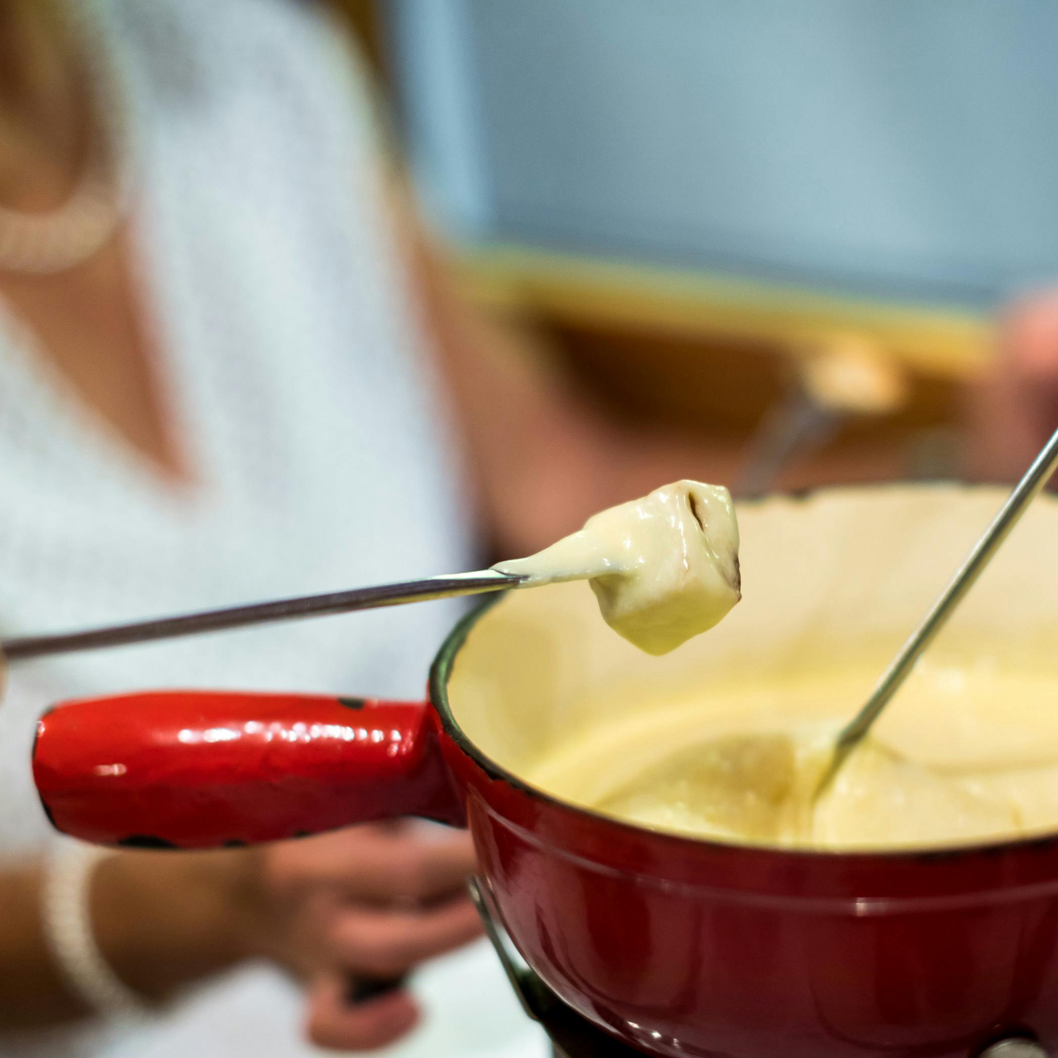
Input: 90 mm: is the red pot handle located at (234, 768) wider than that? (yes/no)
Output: No
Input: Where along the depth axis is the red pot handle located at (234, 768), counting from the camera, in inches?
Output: Approximately 18.7 in
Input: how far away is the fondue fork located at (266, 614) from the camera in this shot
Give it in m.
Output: Approximately 0.462 m
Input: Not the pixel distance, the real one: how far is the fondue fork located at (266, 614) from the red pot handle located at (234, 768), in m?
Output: Approximately 0.041 m
